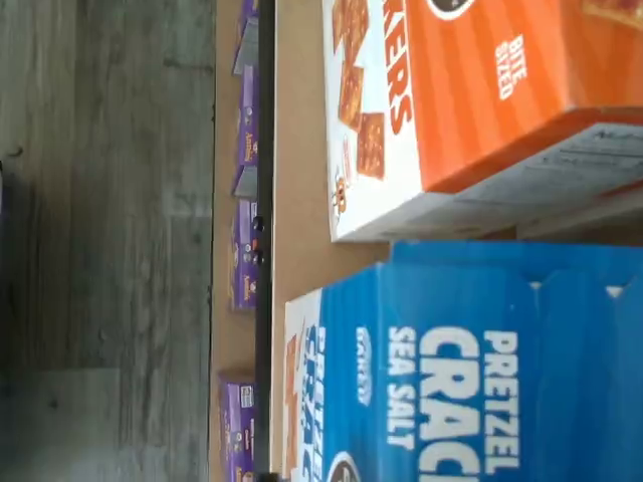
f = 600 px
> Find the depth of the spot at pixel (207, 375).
99.9 cm from the camera.
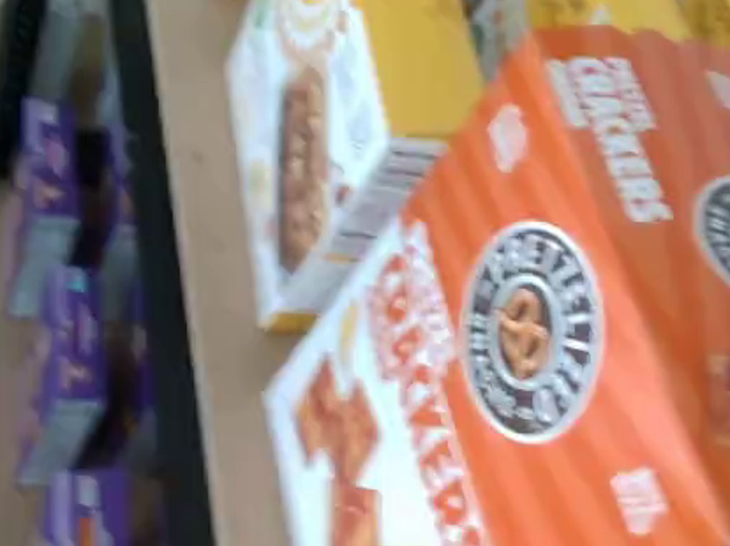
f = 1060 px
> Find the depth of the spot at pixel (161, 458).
46.9 cm from the camera.
